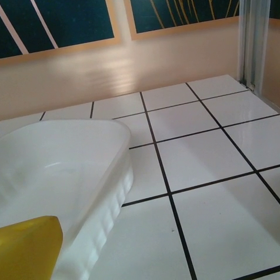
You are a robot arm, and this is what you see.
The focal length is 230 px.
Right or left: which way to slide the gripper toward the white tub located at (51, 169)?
left
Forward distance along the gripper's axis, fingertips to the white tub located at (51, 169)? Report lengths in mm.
187
